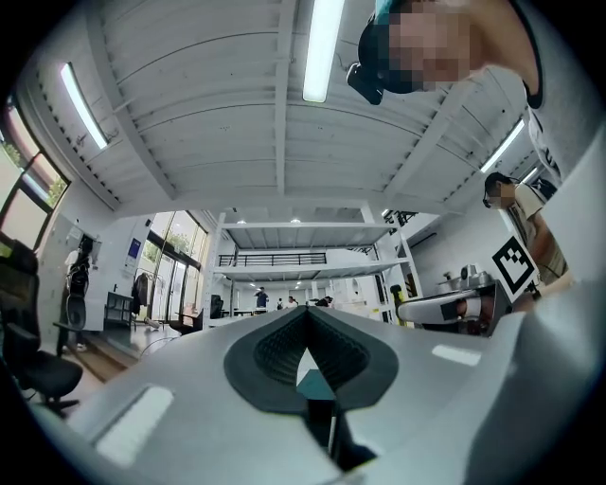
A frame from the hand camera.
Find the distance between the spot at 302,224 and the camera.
Approx. 136cm.

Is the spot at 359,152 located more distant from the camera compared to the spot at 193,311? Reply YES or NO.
NO.

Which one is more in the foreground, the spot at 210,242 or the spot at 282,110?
The spot at 282,110.

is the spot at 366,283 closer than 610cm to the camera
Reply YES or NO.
YES.

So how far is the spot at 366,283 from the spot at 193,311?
Approx. 658cm.

